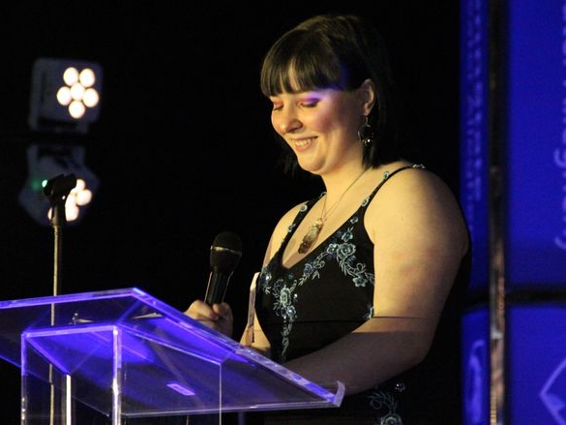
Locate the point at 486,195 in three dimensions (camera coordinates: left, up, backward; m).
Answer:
(-0.74, 0.06, -8.28)

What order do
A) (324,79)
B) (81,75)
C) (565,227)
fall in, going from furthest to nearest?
1. (81,75)
2. (565,227)
3. (324,79)

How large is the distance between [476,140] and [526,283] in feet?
2.72

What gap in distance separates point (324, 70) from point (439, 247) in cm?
61

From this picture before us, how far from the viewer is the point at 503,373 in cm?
804

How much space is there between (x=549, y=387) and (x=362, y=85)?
3.82m

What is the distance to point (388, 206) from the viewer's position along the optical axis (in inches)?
155

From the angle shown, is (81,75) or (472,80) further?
(81,75)

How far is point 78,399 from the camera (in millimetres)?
3115

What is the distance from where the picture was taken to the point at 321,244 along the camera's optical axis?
4154 mm

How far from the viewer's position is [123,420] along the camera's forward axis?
2939mm

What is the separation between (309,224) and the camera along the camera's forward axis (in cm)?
458

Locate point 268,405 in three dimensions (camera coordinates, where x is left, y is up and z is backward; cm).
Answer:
(2, -27, -322)

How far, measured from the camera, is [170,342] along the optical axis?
9.69ft

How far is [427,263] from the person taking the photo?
12.3ft

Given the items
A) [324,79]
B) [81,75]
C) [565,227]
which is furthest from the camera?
[81,75]

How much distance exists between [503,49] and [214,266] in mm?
4389

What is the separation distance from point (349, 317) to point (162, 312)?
124 centimetres

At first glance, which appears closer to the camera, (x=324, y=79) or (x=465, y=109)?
(x=324, y=79)

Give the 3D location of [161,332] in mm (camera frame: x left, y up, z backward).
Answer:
(155, -152, -2889)

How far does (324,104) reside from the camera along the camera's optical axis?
4318 mm

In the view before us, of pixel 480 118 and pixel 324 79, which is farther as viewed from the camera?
pixel 480 118

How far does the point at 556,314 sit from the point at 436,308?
4.36 m
